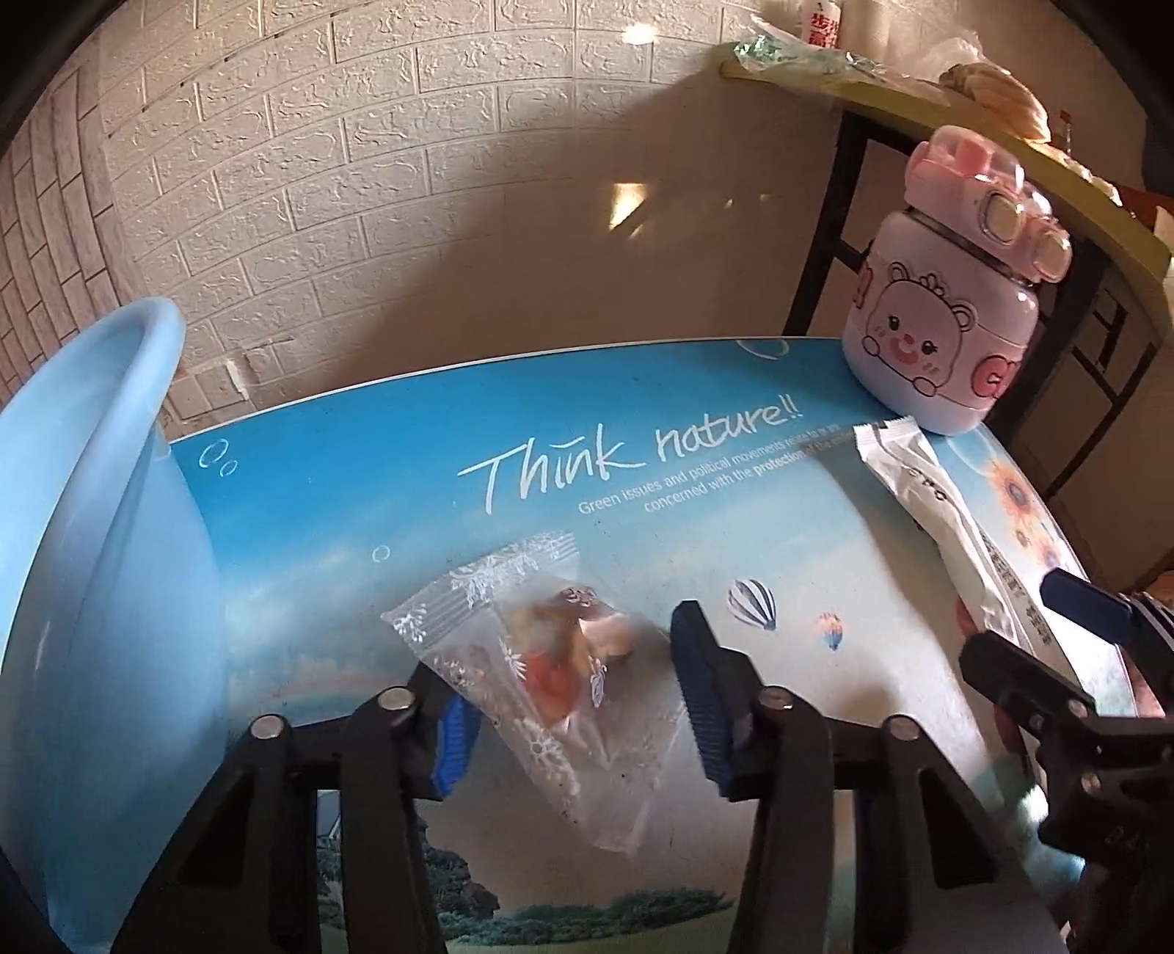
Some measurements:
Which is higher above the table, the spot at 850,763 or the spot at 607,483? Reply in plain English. The spot at 850,763 is higher.
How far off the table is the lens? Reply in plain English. It's 12.4 centimeters up.
